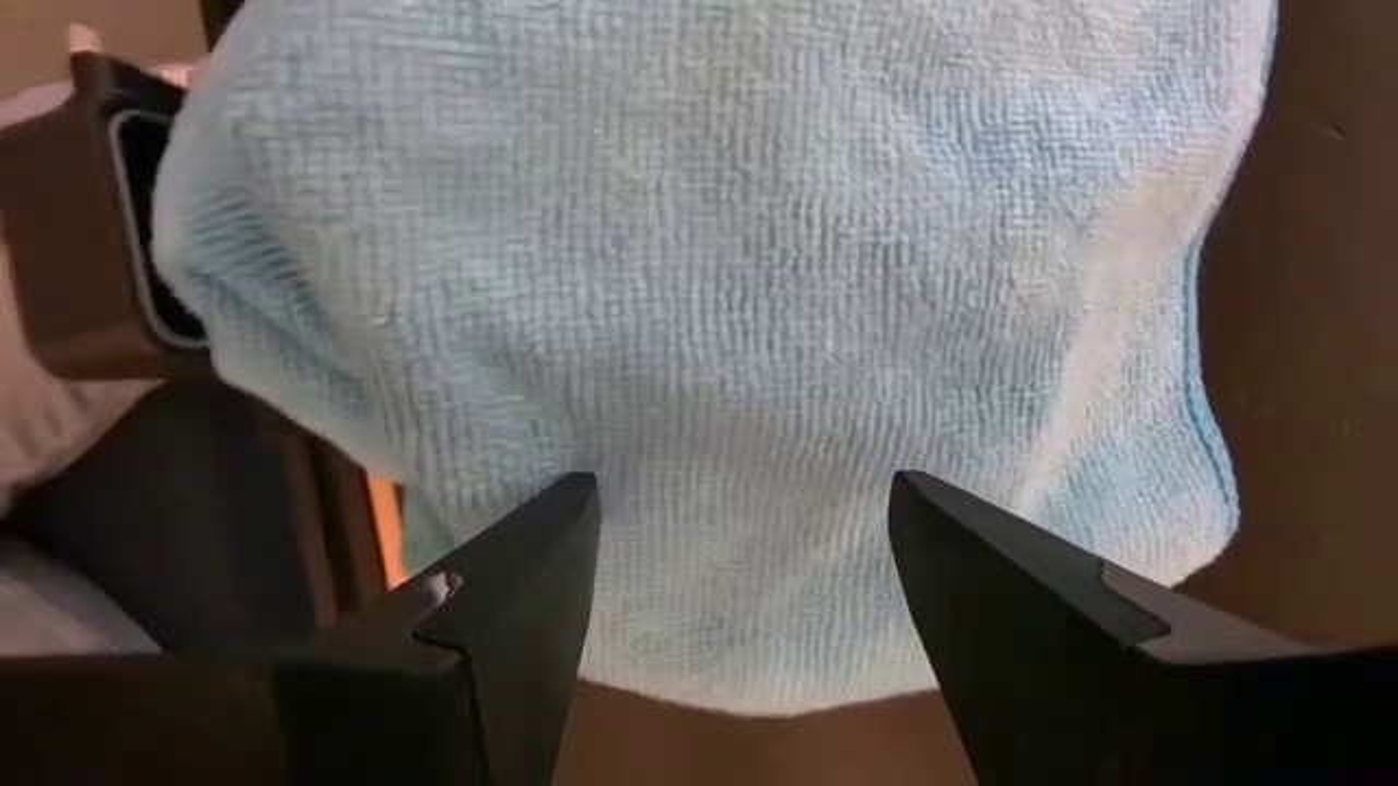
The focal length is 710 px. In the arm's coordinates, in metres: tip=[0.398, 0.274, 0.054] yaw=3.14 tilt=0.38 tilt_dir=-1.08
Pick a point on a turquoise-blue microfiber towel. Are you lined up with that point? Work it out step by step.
Turquoise-blue microfiber towel: at (735, 252)
Where the gripper would land: (765, 513)
Error right in the picture ≈ -0.003 m
Error up in the picture ≈ 0.038 m
Picture right, in the arm's axes = (cos(yaw), sin(yaw)) = (cos(3.14), sin(3.14)) = (-1.000, 0.002)
Picture up, in the arm's axes = (-sin(yaw), cos(yaw)) = (-0.002, -1.000)
Move = error right × picture right + error up × picture up = -0.003 × (-1.000, 0.002) + 0.038 × (-0.002, -1.000) = (0.003, -0.038) m
Target = tip + move = (0.398, 0.274) + (0.003, -0.038) = (0.401, 0.236) m
Length of the move = √(0.003² + (-0.038)²) = 0.038 m
Lined up (within 0.02 m)? 0.038 ≥ 0.02, so no
